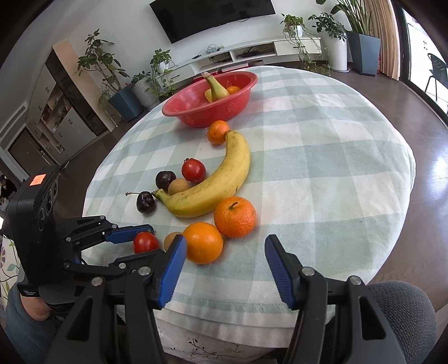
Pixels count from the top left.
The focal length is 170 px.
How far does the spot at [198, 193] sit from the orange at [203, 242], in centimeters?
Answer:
Approx. 5.6 centimeters.
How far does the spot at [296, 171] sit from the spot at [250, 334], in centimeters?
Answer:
Approx. 16.9 centimeters.
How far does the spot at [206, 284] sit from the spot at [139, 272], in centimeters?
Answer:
Approx. 8.5 centimeters.
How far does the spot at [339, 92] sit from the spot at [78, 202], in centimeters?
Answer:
Approx. 239.9 centimeters.
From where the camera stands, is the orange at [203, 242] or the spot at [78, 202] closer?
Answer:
The orange at [203, 242].
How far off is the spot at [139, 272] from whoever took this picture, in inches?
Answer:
Approx. 2.8 inches.
